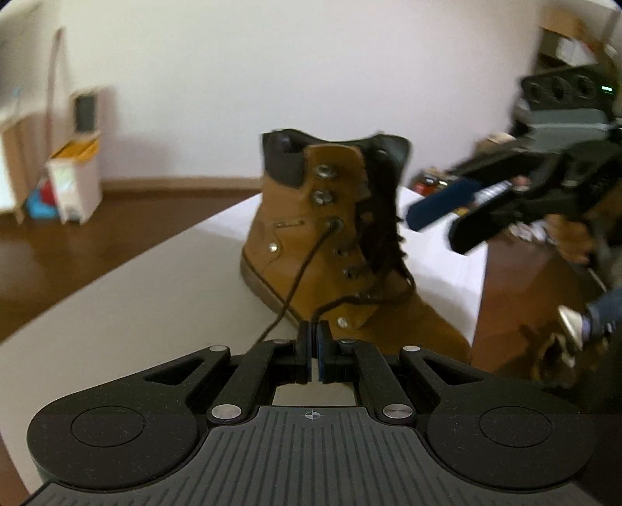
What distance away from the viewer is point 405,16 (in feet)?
4.318

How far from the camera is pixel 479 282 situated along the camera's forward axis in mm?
434

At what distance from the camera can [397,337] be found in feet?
0.832

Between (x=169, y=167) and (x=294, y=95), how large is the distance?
0.897 meters

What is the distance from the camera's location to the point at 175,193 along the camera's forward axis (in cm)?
167.4

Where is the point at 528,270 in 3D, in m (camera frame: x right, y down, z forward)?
(1.847, 0.091, 2.016)

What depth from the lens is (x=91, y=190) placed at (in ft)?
4.226

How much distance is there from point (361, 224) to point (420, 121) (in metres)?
2.094

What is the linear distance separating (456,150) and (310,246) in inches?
98.22

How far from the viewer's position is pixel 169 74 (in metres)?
1.242

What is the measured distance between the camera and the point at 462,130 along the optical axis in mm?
2059

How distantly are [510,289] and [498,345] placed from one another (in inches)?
25.76

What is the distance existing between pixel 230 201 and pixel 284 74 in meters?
0.844

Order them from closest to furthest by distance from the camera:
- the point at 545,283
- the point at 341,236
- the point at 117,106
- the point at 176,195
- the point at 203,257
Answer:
1. the point at 341,236
2. the point at 203,257
3. the point at 117,106
4. the point at 176,195
5. the point at 545,283

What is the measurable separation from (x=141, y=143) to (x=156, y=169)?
201mm

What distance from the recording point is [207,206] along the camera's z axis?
1.637 m

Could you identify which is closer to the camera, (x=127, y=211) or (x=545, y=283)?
(x=127, y=211)

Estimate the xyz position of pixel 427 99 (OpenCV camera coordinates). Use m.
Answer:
(0.835, -1.177, 1.799)

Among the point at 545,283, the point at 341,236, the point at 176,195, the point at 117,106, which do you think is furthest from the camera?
the point at 545,283

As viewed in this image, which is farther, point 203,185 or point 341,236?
point 203,185

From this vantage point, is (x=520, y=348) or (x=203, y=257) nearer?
(x=203, y=257)

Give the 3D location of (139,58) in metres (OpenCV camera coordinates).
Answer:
(-0.959, -1.109, 1.102)

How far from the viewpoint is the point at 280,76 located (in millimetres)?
1464
